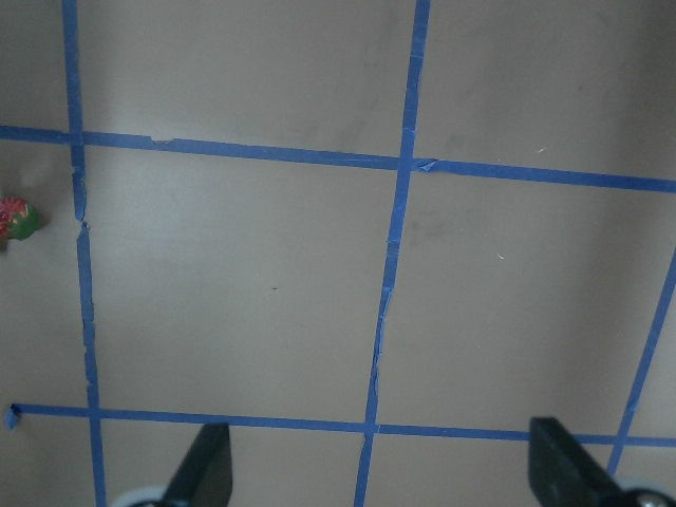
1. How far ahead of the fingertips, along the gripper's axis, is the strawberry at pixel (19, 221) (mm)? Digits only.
195
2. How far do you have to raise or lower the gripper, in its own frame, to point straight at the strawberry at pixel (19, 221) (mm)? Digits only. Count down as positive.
-62
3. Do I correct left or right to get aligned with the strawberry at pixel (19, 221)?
left
